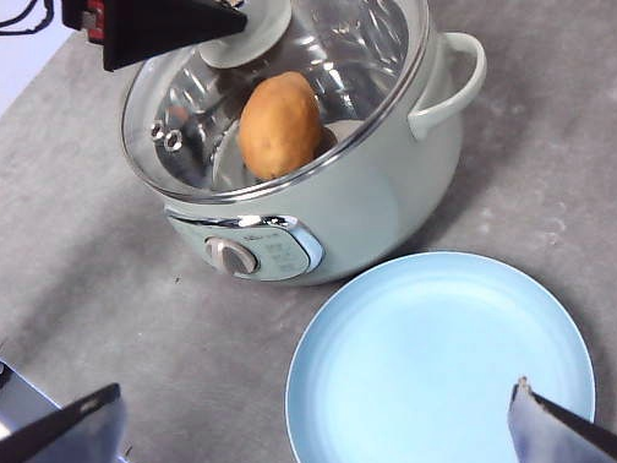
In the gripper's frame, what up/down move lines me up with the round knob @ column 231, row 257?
down: 0.046 metres
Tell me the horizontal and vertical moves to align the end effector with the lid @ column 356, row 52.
right: 0.032 metres, up: 0.092 metres
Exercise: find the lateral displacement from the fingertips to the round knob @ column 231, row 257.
left: 0.061 metres
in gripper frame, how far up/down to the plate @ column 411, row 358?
down: 0.115 metres
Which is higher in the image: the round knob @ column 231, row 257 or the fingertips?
the round knob @ column 231, row 257
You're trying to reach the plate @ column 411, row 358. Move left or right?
right
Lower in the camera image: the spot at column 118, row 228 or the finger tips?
the finger tips
